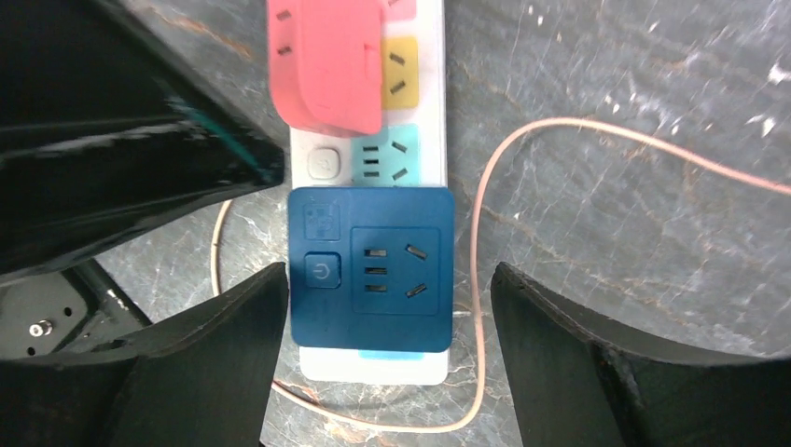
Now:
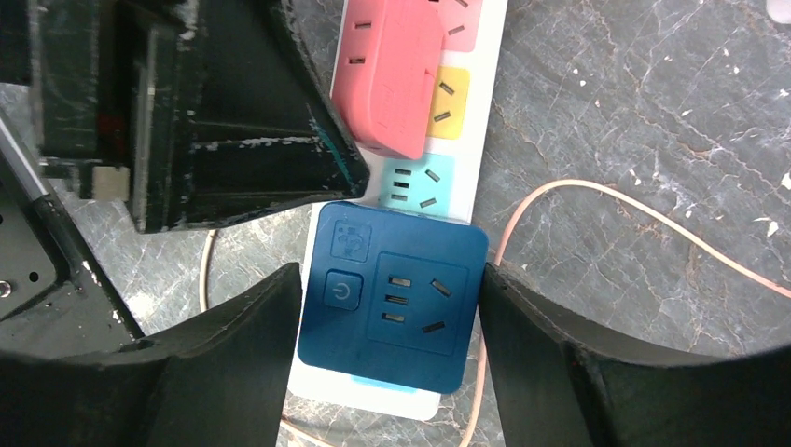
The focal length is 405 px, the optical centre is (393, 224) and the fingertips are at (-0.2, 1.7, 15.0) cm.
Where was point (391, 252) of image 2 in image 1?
[362, 226]
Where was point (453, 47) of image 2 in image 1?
[395, 16]
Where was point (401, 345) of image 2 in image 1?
[388, 314]
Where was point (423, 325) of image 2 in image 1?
[405, 290]
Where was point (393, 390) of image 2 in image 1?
[401, 359]
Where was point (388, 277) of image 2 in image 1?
[364, 251]
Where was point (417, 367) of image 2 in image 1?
[408, 331]
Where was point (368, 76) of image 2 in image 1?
[297, 63]
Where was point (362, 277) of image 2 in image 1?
[338, 254]
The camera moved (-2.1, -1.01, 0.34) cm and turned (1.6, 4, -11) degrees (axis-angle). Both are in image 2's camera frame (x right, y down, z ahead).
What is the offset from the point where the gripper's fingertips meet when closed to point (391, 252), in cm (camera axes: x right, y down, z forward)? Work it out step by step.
Match in image 1: (362, 226)
Lens distortion: small
Without the rotation = (362, 226) rotated by (-1.6, -4, 11) degrees = (333, 229)
Parallax in x = 333 - 391 = -58 px
Pixels from centre = 333 - 393 = -60 px
Depth = (focal length · move right - pixels from centre · move ahead) / parallax = (405 · (-2.1) - (-60) · 0.34) / (-58) = (-850.5 - (-20.4)) / (-58) = -830.1 / (-58) = 14.3 cm
Right of the camera = (x - centre x) · depth / focal length = (391 - 393) · 14.3 / 405 = -0.1 cm
Down from the camera = (y - centre y) · depth / focal length = (252 - 224) · 14.3 / 405 = 1.0 cm
From the fingertips = (right, down, depth) - fingertips = (-0.1, 1.0, 14.3) - (-0.2, 1.7, 15.0) = (0.1, -0.7, -0.7) cm
If I closed now, would that point be between the fingertips? yes
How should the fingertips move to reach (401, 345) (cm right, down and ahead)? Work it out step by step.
Match in image 1: (388, 314)
Lens distortion: small
Without the rotation = (388, 314) rotated by (-1.6, -4, 11) degrees = (341, 321)
Parallax in x = 341 - 401 = -60 px
Pixels from centre = 341 - 393 = -52 px
Depth = (focal length · move right - pixels from centre · move ahead) / parallax = (405 · (-2.1) - (-52) · 0.34) / (-60) = (-850.5 - (-17.68)) / (-60) = -832.82 / (-60) = 13.9 cm
Right of the camera = (x - centre x) · depth / focal length = (401 - 393) · 13.9 / 405 = 0.3 cm
Down from the camera = (y - centre y) · depth / focal length = (345 - 224) · 13.9 / 405 = 4.2 cm
From the fingertips = (right, down, depth) - fingertips = (0.3, 4.2, 13.9) - (-0.2, 1.7, 15.0) = (0.5, 2.5, -1.1) cm
If I closed now, would that point be between the fingertips? maybe
